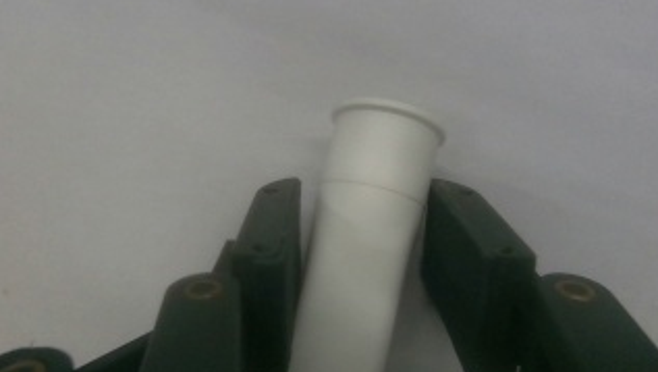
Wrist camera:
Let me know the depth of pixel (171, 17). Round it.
roughly 13 centimeters

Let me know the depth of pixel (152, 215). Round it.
roughly 12 centimeters

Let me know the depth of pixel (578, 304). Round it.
roughly 6 centimeters

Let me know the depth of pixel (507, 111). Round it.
roughly 12 centimeters

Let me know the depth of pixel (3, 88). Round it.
roughly 13 centimeters

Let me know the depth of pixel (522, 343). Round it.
roughly 7 centimeters

